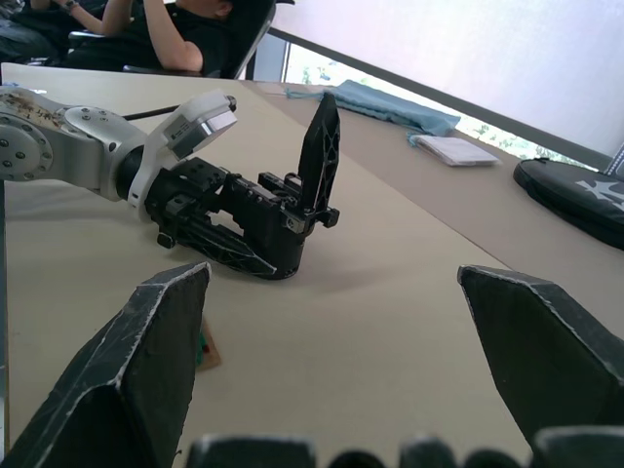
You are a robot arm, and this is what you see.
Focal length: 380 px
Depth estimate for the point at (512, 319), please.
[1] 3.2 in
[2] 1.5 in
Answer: [1] 3.2 in
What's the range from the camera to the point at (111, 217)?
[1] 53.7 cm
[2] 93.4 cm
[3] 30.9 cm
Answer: [3] 30.9 cm
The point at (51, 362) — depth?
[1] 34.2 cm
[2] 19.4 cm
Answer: [2] 19.4 cm
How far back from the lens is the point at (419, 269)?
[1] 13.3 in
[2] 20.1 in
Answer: [1] 13.3 in
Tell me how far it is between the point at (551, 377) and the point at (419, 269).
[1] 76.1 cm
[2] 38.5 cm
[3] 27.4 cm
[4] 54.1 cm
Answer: [3] 27.4 cm
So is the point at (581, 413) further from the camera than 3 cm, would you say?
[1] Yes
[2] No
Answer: [1] Yes
